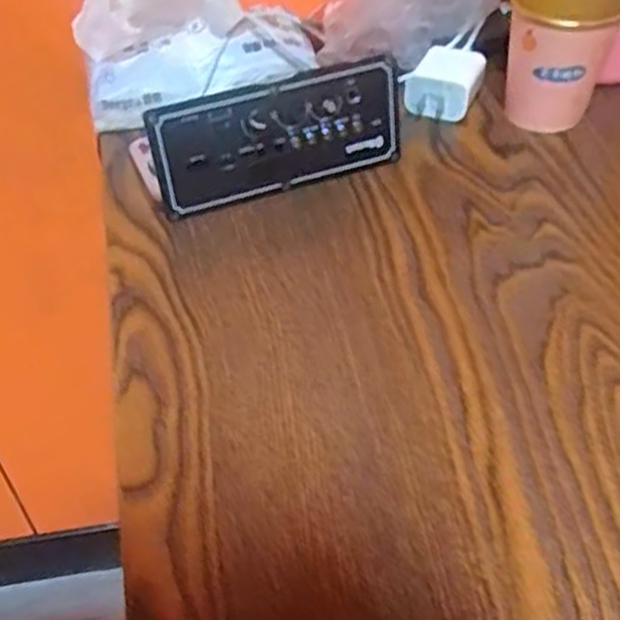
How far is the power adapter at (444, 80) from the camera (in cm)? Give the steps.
Opposite edges: (403, 82), (482, 82)
Real size ~ 5.3 cm
Size in pixels = 482 - 403 = 79 px
Focal length ~ 790 px
Depth = focal length * real size / size in pixels = 790 * 5.3 / 79 = 53.0 cm
